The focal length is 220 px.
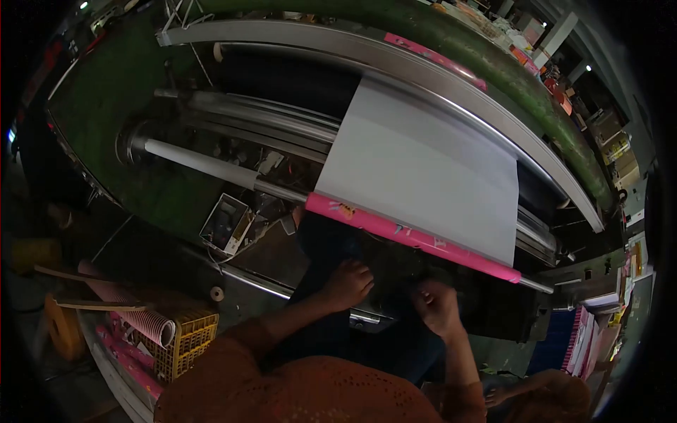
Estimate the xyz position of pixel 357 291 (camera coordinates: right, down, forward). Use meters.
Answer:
(0.050, 0.146, 0.400)

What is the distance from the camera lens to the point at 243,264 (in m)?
0.98

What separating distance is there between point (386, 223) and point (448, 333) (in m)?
0.22

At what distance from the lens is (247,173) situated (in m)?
0.32

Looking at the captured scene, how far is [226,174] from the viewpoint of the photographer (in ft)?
1.05

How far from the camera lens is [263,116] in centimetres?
38.5

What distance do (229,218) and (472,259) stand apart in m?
0.83

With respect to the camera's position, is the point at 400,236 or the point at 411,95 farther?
the point at 411,95

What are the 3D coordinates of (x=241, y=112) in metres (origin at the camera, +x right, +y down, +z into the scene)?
(-0.189, -0.215, 0.384)

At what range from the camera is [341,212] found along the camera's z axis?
12.42 inches

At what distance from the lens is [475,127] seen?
1.311 feet

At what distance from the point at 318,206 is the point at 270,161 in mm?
808

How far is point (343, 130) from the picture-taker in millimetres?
375

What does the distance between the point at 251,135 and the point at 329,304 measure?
353 millimetres

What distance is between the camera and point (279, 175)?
0.98m

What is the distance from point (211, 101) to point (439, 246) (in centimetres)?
55.2

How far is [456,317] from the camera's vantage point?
303 millimetres

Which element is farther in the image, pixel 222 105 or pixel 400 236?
pixel 222 105

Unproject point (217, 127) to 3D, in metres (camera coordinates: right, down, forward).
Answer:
(-0.237, -0.183, 0.375)

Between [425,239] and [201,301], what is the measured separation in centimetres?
104.3
